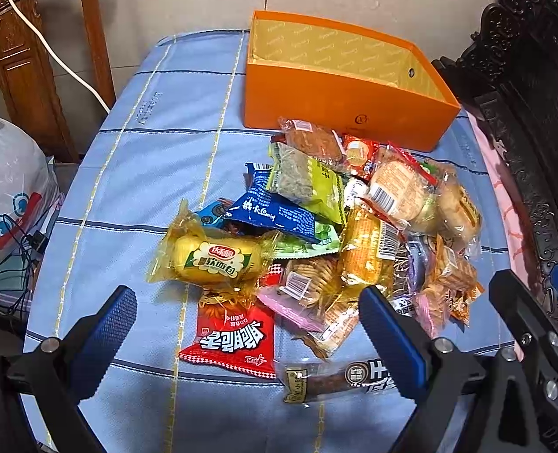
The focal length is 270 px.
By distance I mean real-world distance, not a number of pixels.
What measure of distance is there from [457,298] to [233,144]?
0.379m

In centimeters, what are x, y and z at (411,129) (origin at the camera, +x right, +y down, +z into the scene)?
(21.5, -14.9, 37.5)

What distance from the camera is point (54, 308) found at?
0.770ft

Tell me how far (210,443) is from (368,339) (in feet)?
0.681

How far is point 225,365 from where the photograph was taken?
234 millimetres

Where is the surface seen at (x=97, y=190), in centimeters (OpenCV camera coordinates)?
(-24.7, -4.7, 30.8)

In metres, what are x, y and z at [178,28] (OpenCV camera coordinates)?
(-0.213, -0.442, 0.456)

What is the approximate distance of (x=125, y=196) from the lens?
12.28 inches

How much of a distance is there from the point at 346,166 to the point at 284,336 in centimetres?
22.1

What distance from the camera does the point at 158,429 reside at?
20.6cm

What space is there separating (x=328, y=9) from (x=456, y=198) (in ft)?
1.477

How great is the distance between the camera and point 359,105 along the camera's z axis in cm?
34.0

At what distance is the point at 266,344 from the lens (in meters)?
0.250

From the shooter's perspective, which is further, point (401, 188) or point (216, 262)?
point (401, 188)

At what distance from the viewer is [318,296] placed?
246 millimetres

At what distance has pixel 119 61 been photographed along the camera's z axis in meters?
0.510

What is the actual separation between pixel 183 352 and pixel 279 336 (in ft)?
0.329

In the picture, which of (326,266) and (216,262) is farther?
(326,266)

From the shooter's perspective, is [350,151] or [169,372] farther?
[350,151]

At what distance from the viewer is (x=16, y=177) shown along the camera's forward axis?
366mm

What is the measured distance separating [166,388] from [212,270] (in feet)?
0.489
